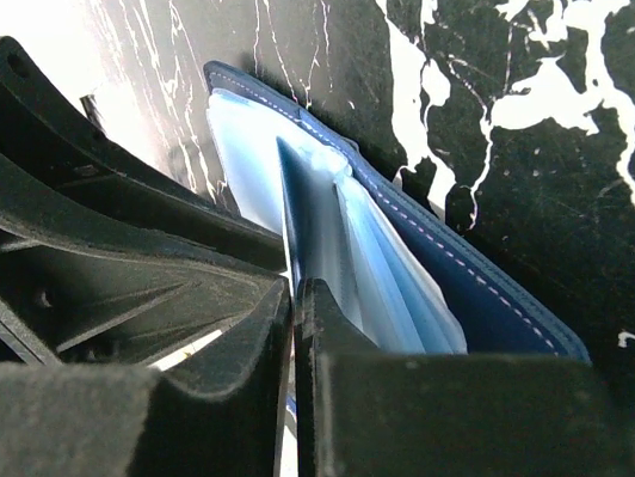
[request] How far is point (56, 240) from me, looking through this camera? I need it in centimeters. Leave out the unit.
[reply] 12.5
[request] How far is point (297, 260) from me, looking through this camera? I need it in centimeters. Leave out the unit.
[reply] 13.4
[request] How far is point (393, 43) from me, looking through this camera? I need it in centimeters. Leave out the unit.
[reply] 9.8
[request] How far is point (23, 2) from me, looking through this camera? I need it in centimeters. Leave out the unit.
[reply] 52.7
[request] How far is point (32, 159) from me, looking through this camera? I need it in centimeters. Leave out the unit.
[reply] 15.0
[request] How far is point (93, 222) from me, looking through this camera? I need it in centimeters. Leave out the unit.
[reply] 13.5
